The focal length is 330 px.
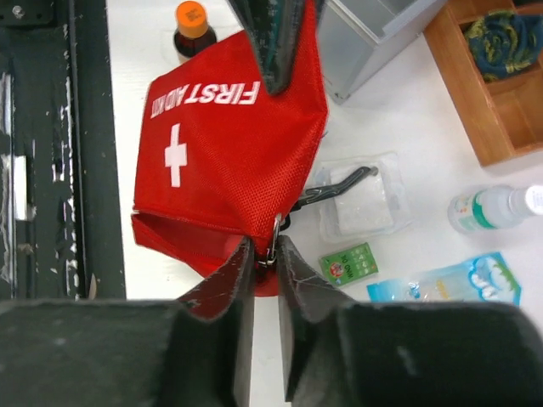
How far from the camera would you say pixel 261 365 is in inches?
13.54

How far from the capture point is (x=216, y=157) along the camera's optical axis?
0.515 ft

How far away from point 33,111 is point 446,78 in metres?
0.500

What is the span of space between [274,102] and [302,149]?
32mm

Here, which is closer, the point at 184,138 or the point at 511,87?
the point at 184,138

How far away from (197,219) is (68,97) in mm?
315

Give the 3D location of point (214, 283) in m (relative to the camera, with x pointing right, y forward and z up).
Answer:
(-0.016, 0.091, -0.022)

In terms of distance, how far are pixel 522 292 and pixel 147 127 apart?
0.443 m

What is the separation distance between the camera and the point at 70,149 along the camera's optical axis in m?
0.365

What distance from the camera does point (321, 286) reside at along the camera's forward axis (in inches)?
3.46

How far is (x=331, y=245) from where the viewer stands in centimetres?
37.5

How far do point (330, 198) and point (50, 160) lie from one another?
313mm

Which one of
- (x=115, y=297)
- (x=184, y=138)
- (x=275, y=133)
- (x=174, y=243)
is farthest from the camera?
(x=115, y=297)

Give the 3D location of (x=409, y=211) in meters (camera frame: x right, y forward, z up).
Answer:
(0.163, 0.392, -0.009)

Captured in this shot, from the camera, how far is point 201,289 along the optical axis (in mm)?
87

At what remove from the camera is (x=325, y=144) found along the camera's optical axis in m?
0.398

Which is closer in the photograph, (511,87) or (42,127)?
(42,127)

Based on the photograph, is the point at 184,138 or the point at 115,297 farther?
the point at 115,297

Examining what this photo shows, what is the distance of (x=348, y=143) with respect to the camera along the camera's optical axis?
1.317 feet

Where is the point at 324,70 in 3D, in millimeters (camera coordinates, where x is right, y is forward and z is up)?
(61, 382, 153)

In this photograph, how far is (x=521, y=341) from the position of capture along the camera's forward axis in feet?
0.107

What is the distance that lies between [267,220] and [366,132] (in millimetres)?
312

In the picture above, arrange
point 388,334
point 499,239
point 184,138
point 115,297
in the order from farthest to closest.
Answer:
point 499,239
point 115,297
point 184,138
point 388,334
